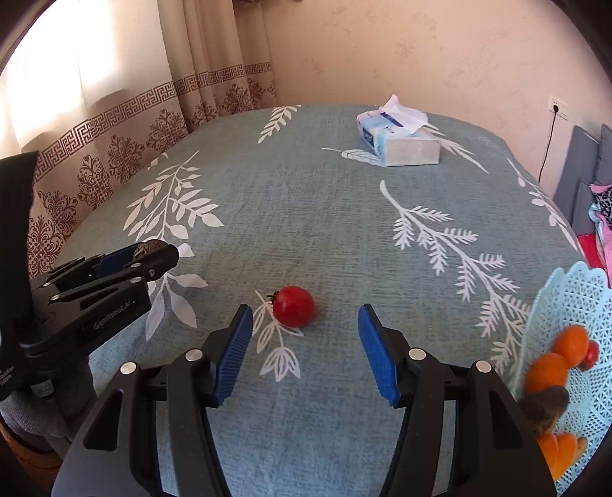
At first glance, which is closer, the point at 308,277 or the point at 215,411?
the point at 215,411

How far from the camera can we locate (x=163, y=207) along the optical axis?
0.976ft

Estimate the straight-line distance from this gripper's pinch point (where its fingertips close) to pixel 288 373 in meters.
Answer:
0.047

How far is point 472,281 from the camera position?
0.164 m

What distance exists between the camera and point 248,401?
0.127 m

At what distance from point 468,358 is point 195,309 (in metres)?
0.218

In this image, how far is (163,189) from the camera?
0.329m

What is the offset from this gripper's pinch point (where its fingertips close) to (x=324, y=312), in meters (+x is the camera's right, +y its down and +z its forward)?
(0.015, 0.009, 0.040)

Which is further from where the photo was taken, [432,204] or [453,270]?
[432,204]

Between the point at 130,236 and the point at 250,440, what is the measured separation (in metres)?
0.296

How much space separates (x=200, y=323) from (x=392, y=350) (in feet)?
0.493

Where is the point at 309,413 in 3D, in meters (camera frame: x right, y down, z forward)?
(0.004, 0.100, 0.119)

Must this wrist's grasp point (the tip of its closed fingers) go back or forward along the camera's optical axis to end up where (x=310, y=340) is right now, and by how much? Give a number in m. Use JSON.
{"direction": "forward", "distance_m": 0.026}

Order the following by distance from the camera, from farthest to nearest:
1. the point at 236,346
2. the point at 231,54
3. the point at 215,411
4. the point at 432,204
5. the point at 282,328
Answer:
1. the point at 231,54
2. the point at 432,204
3. the point at 282,328
4. the point at 215,411
5. the point at 236,346

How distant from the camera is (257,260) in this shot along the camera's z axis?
0.692ft

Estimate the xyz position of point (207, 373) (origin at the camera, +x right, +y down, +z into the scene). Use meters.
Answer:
(-0.034, 0.043, 0.070)

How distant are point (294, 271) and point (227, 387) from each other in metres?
0.132

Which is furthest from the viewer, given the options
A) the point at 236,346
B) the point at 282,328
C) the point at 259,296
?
the point at 259,296

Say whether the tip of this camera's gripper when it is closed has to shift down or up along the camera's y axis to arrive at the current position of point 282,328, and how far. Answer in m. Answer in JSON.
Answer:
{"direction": "down", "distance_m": 0.020}

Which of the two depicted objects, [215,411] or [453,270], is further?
[453,270]

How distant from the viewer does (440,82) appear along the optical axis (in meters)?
0.716

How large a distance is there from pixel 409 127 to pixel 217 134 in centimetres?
40.3

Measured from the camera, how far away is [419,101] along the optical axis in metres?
0.823

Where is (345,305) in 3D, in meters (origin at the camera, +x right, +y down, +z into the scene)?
(0.031, 0.041, 0.170)

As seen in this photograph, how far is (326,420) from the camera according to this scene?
0.115 metres

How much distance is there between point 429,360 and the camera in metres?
0.070

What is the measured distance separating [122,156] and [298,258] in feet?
1.831
